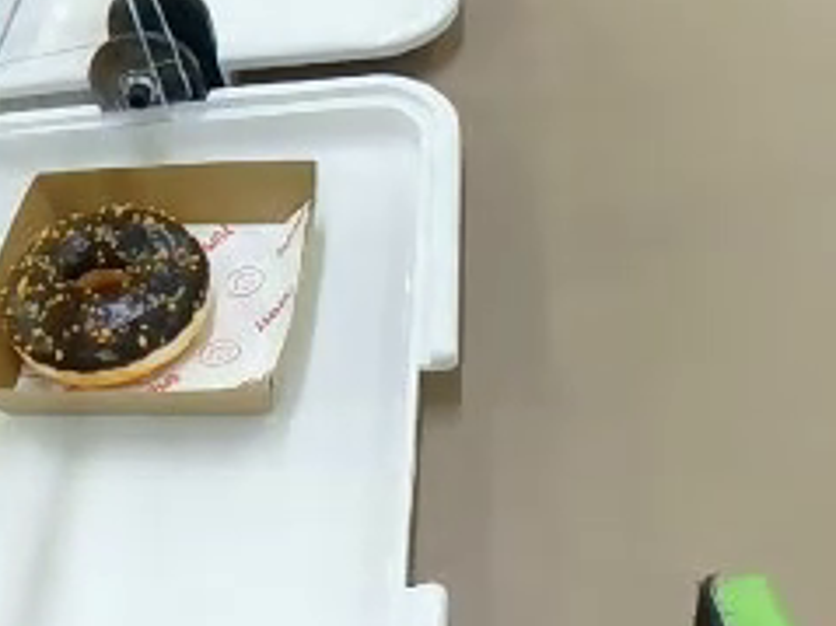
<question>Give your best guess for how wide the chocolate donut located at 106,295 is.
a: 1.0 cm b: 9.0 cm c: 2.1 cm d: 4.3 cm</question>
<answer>b: 9.0 cm</answer>
